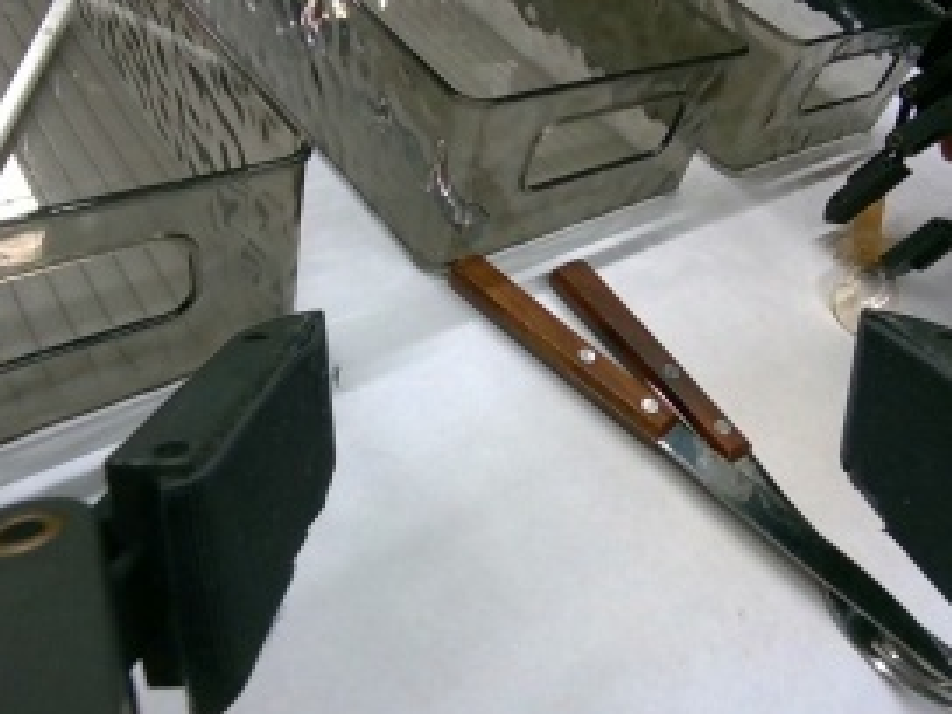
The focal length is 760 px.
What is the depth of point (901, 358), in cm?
8.8
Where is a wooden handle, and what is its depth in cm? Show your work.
Position in the image: (579, 285)
Opposite edges: (562, 266), (738, 457)
Size in pixels = √((738 - 562)² + (457 - 266)²) = 260 px
Physical size ≈ 9.6 cm
Distance = focal length × physical size / size in pixels = 760 × 9.6 / 260 = 28.1 cm
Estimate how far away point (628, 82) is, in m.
0.275
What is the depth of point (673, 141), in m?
0.331
